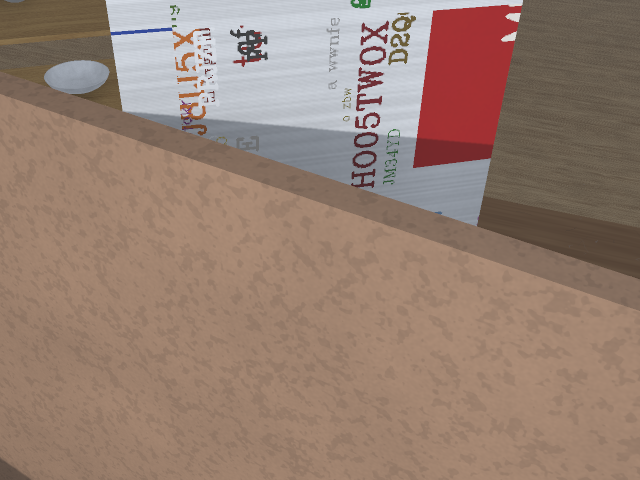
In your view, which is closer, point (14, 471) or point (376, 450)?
point (376, 450)

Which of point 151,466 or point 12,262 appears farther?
point 151,466

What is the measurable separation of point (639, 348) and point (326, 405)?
0.06 meters

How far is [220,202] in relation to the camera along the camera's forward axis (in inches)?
4.62

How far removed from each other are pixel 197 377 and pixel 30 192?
0.05 metres

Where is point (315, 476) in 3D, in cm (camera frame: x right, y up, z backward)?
(-0.1, -4.7, -14.9)

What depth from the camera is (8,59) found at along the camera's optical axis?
2.16m

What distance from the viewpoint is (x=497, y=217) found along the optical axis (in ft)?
1.28

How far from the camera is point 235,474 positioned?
0.16 m

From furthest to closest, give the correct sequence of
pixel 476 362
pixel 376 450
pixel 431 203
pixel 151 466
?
pixel 151 466, pixel 431 203, pixel 376 450, pixel 476 362

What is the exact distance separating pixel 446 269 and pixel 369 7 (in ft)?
0.16

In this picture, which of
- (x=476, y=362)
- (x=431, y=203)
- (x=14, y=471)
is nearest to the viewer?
(x=476, y=362)

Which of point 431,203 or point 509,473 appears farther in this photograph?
point 431,203

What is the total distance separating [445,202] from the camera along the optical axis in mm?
157

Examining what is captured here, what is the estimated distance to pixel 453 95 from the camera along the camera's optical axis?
14.1 centimetres

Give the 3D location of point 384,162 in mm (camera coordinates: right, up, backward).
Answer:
(13, 15, -147)

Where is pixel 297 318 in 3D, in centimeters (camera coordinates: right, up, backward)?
(-0.4, -1.3, -12.4)

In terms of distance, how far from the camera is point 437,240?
10.1 centimetres

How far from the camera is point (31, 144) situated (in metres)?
0.13

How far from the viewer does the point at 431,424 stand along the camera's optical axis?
0.403 feet

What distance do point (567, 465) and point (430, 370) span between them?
0.03 m

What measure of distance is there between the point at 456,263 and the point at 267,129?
0.163ft
